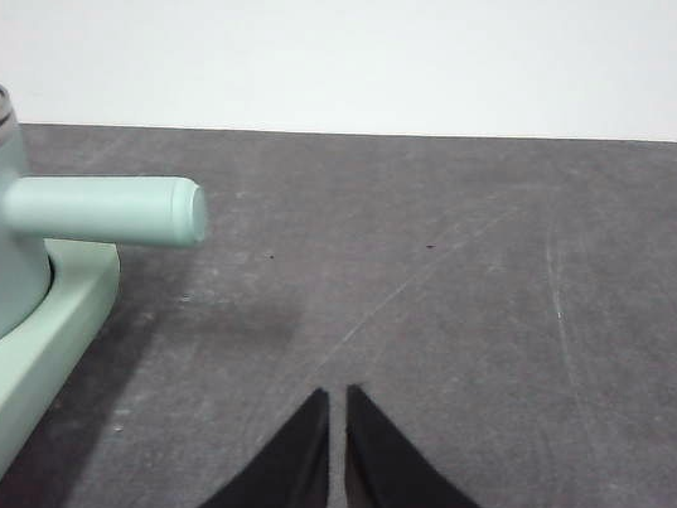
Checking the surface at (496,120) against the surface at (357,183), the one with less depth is the surface at (357,183).
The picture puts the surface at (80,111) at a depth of 714 millimeters.
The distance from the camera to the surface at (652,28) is 647 millimeters.
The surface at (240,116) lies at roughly 711 millimeters from the camera.
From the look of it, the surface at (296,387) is 315 millimeters from the camera.
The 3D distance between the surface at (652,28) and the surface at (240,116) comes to 484 millimeters.
